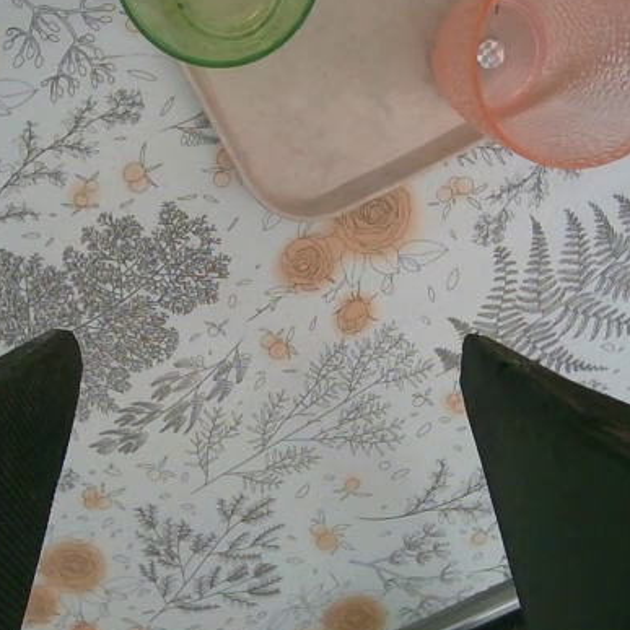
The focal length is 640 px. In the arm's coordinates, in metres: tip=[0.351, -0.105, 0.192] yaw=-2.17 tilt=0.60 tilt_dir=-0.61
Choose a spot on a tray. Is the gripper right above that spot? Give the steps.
Tray: pixel (336, 118)
Going straight down, the gripper lands at: (268, 207)
Offset right in the image ≈ 0.033 m
Offset up in the image ≈ 0.044 m
Image right, in the arm's axes = (cos(yaw), sin(yaw)) = (cos(-2.17), sin(-2.17)) = (-0.564, -0.826)
Image up, in the arm's axes = (-sin(yaw), cos(yaw)) = (0.826, -0.564)
Move = offset right × image right + offset up × image up = 0.033 × (-0.564, -0.826) + 0.044 × (0.826, -0.564) = (0.018, -0.052) m
Goal = tip + move = (0.351, -0.105) + (0.018, -0.052) = (0.369, -0.157) m
Length of the move = √(0.018² + (-0.052)²) = 0.055 m
Lined up (within 0.02 m)? 0.055 ≥ 0.02, so no
